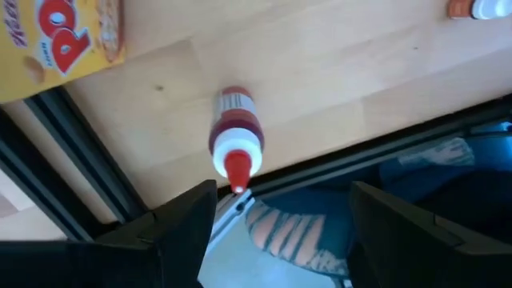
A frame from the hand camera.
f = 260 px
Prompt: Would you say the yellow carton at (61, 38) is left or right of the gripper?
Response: left

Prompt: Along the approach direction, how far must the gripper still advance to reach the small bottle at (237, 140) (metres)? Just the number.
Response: 0.030

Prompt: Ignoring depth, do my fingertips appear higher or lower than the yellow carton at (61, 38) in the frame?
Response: lower

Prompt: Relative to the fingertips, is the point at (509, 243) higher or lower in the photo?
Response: lower

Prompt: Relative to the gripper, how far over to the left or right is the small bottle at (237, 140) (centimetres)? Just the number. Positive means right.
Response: -2.1

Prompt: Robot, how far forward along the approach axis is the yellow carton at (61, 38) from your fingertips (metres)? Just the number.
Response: 0.036

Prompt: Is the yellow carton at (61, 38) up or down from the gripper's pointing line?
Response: up

